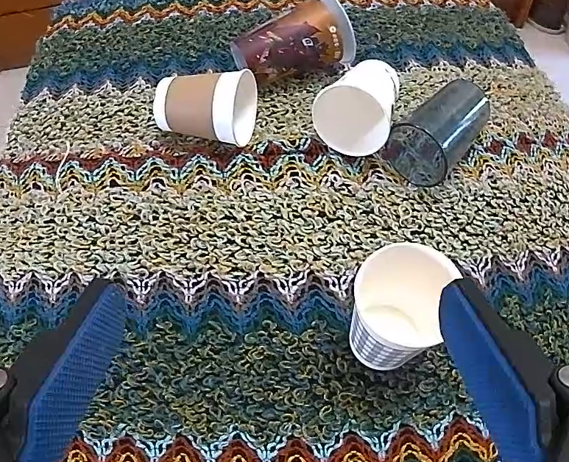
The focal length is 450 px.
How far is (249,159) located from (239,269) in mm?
109

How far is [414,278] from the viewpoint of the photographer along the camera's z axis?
315mm

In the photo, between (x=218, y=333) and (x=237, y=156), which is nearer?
(x=218, y=333)

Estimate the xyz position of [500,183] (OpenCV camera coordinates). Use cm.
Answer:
(21.6, -4.2, 41.6)

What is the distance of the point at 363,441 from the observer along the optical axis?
307mm

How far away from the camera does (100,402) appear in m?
0.31

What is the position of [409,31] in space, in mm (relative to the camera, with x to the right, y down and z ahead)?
(165, -256, 532)

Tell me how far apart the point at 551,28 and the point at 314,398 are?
2.01 metres

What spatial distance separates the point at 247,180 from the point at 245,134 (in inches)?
1.93

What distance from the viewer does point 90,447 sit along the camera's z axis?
11.58 inches

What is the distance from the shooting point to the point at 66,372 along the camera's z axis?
83 millimetres

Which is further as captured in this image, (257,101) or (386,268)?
(257,101)

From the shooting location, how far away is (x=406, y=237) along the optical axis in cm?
38.8

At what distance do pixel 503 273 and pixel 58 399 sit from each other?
0.38m

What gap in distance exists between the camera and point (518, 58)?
0.52 meters

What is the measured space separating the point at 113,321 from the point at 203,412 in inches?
9.18

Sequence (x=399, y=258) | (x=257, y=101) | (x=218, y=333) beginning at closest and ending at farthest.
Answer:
(x=399, y=258), (x=218, y=333), (x=257, y=101)

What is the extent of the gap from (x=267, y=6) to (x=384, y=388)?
1.595 ft

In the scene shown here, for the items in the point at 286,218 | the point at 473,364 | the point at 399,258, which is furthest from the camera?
the point at 286,218

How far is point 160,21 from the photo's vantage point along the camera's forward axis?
20.85 inches

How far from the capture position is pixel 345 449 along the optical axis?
0.994 ft

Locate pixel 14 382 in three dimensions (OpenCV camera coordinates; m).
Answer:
(-0.052, 0.032, 0.074)

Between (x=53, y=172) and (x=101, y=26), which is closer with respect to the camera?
(x=53, y=172)
